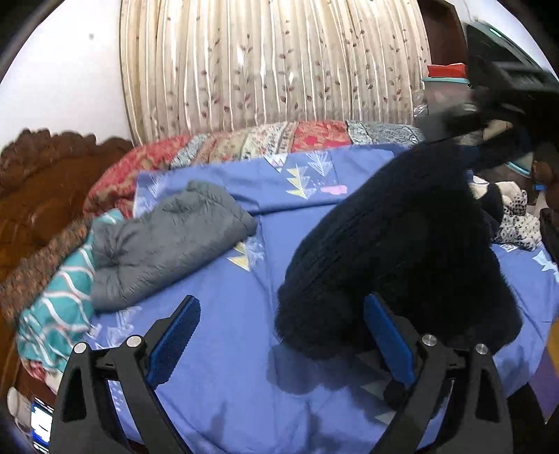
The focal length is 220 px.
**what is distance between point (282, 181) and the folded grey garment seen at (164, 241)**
40.1cm

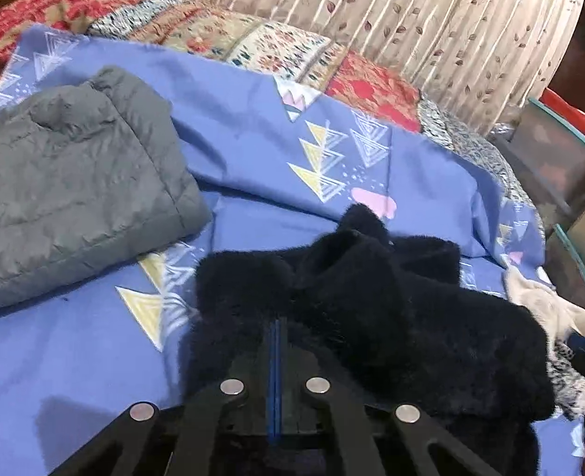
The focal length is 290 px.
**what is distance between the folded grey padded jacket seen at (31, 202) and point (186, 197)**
16.6cm

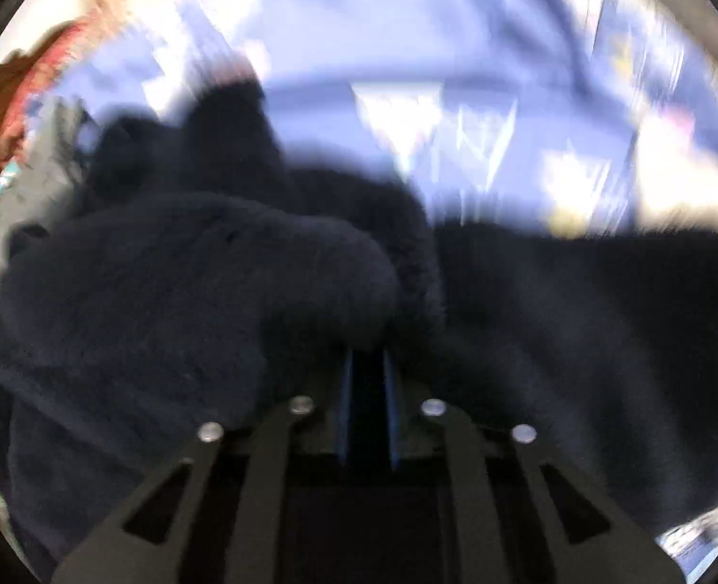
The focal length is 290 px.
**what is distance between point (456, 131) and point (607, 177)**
12.0cm

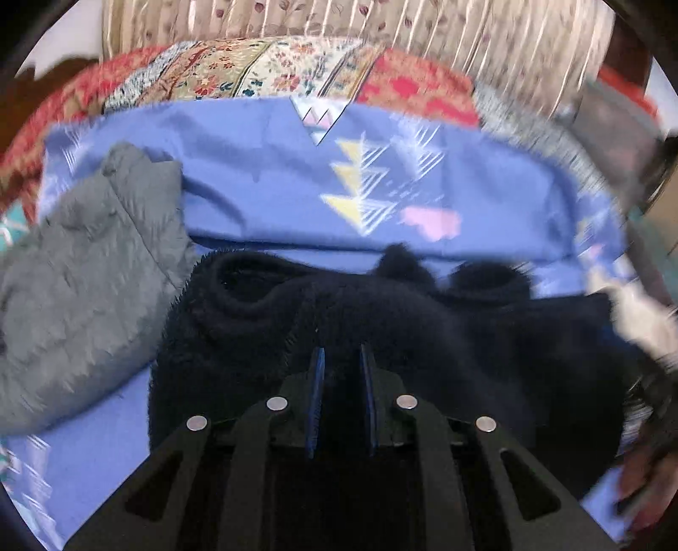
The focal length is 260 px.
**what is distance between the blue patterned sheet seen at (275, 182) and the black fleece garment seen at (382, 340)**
24.3cm

